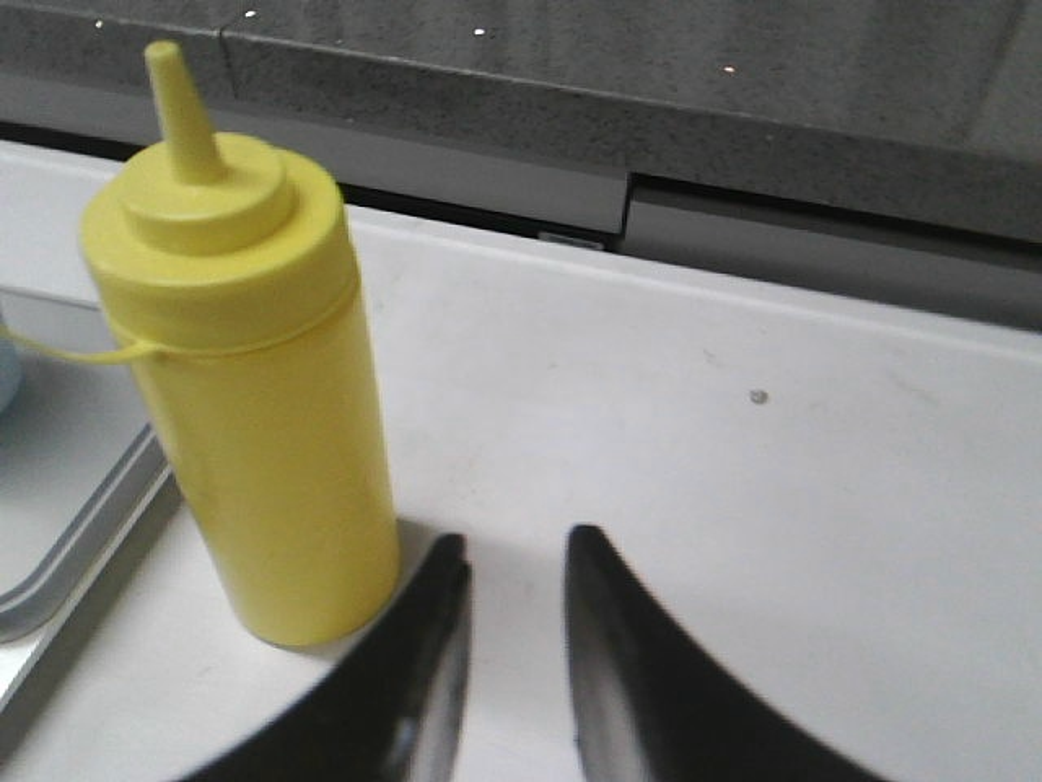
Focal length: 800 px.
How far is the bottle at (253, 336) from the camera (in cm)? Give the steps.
Actual size ~ 5.7 cm
Edge pixels: (135, 378), (362, 298)
Size in pixels = sqrt((362 - 135)**2 + (378 - 298)**2) = 241 px
Depth = focal length * actual size / size in pixels = 800 * 5.7 / 241 = 18.9 cm
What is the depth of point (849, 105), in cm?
39.2
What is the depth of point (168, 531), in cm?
31.2
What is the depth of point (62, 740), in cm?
25.4
